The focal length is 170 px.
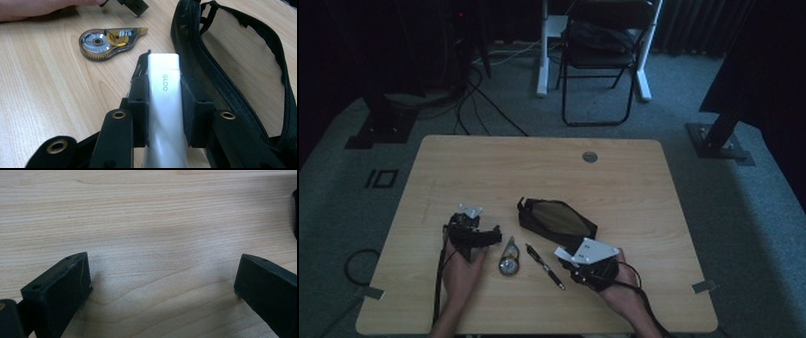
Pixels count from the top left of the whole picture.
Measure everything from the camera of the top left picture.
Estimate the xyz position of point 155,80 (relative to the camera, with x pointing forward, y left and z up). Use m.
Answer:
(0.100, -0.004, 0.002)

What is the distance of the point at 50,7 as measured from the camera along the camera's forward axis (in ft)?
0.688

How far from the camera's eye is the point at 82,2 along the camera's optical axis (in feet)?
0.728

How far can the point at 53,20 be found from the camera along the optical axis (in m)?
0.244

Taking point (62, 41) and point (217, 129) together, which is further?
point (62, 41)

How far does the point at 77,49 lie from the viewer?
222mm

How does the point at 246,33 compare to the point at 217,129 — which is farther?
the point at 246,33

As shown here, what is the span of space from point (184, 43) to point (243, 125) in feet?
0.423

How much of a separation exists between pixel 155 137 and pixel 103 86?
0.414 feet

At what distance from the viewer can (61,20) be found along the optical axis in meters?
0.247

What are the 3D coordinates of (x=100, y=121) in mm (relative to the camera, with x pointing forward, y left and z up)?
(174, 51, -40)

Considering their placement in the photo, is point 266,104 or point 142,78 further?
point 266,104

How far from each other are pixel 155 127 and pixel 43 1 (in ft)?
0.705

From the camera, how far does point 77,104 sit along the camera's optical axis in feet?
0.592

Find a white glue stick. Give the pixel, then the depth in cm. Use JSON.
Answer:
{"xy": [163, 90], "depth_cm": 9.7}

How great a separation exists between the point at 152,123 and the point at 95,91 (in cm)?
12.1

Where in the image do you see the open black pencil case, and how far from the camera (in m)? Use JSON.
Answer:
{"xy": [248, 67], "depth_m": 0.256}

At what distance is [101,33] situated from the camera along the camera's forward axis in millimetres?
224

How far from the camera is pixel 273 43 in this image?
0.169 metres
